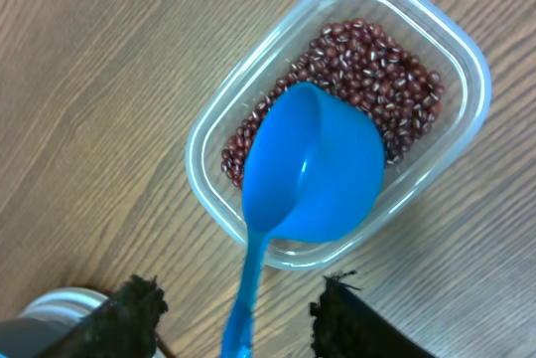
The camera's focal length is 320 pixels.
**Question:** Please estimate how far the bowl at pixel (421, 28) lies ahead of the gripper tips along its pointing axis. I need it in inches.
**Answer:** Along where the gripper points, the separation between its tips and the bowl at pixel (421, 28) is 4.3 inches.

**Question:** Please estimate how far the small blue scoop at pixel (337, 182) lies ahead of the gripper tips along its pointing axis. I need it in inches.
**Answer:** Along where the gripper points, the separation between its tips and the small blue scoop at pixel (337, 182) is 2.7 inches.

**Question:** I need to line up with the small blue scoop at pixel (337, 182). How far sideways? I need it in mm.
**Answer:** I need to move sideways to line up with the small blue scoop at pixel (337, 182), and the move is 46 millimeters to the right.

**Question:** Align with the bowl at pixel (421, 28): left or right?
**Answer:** The side of the gripper that the bowl at pixel (421, 28) is on is the right.

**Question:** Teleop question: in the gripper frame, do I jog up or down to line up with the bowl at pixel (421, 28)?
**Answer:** In the gripper frame, pointing straight at the bowl at pixel (421, 28) requires the gripper to move up.

